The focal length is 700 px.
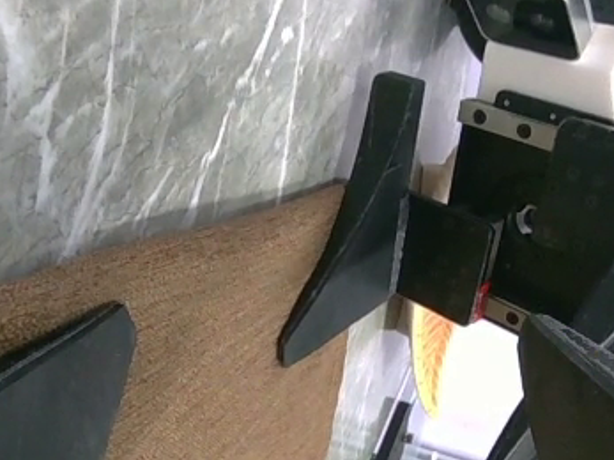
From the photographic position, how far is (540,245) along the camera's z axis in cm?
26.3

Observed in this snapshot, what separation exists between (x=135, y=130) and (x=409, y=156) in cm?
15.2

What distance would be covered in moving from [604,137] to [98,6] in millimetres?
177

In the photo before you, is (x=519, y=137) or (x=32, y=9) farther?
(x=519, y=137)

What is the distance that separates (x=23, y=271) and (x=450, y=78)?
42.5 cm

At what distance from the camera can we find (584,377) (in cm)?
10.3

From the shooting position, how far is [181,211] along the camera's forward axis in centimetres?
17.6

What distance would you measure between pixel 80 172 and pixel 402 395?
55.9cm

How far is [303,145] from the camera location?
0.248 metres

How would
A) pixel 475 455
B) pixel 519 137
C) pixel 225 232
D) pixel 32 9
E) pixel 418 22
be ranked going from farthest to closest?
pixel 475 455 > pixel 418 22 > pixel 519 137 > pixel 225 232 > pixel 32 9

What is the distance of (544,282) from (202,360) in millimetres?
153

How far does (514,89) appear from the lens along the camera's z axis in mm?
267

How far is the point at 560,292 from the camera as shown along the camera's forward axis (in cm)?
27.7

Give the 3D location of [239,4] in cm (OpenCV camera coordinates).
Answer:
(-1.7, -5.8, 18.0)

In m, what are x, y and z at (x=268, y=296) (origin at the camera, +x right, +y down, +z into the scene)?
(-0.013, 0.022, 0.233)

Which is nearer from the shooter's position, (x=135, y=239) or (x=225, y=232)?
(x=135, y=239)

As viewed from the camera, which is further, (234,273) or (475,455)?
(475,455)

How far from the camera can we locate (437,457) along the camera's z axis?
87.0 centimetres

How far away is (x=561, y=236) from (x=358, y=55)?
0.356 feet

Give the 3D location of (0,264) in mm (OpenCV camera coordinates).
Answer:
(-52, 6, 121)

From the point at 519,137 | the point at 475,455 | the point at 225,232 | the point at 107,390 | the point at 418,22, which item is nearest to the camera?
the point at 107,390

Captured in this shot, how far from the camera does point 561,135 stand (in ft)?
0.806

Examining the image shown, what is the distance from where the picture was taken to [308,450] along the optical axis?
324 mm
